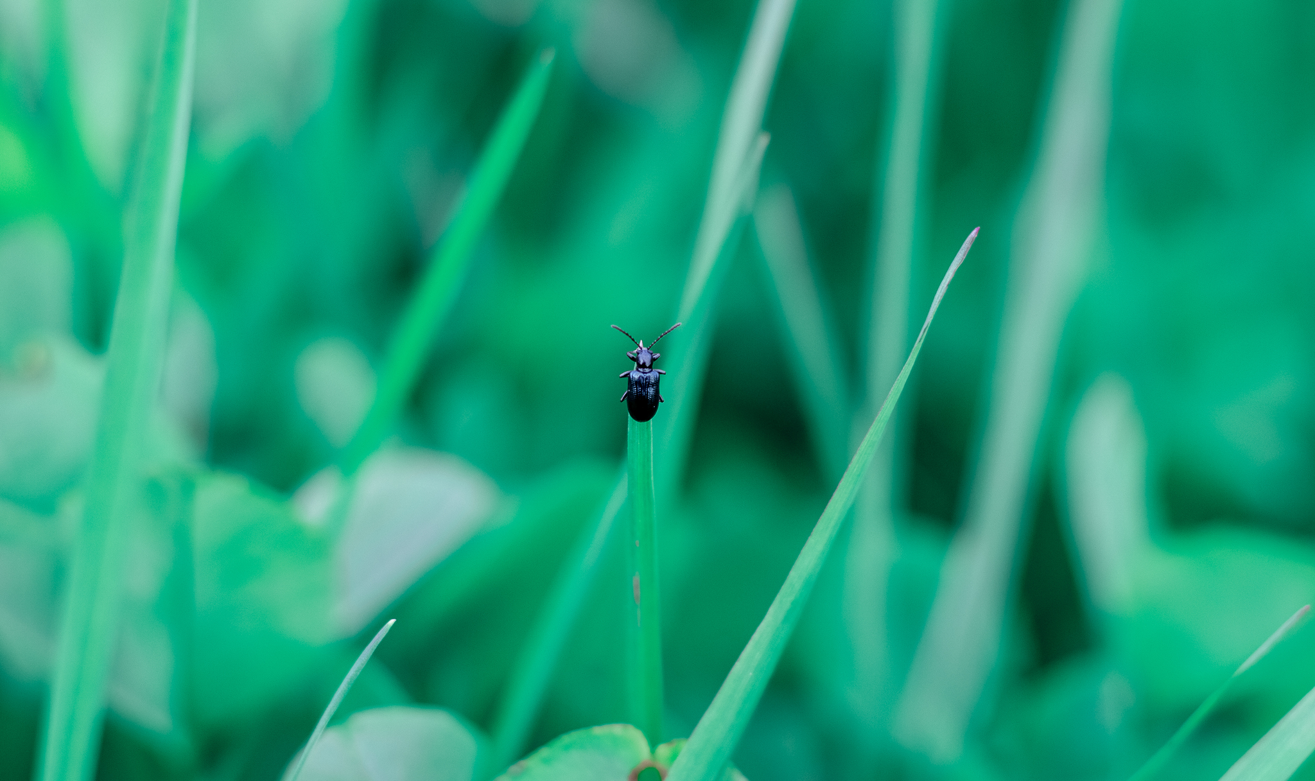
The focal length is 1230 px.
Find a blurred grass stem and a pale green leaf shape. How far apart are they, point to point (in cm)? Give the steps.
Blurred grass stem: at (644, 581), depth: about 7.1 cm
Pale green leaf shape: at (600, 756), depth: about 6.9 cm
Difference across the image: about 1.0 cm
Depth difference = 7.1 - 6.9 = 0.2 cm
Distance = sqrt(difference across the image^2 + depth difference^2) = sqrt(1.0^2 + 0.2^2) = 1.0 cm
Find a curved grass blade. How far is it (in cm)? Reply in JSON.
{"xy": [451, 262], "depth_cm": 9.4}
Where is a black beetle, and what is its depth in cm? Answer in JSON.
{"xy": [643, 379], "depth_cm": 8.2}
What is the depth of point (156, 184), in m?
0.07
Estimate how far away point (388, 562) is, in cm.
9.3
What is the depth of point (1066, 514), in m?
0.12
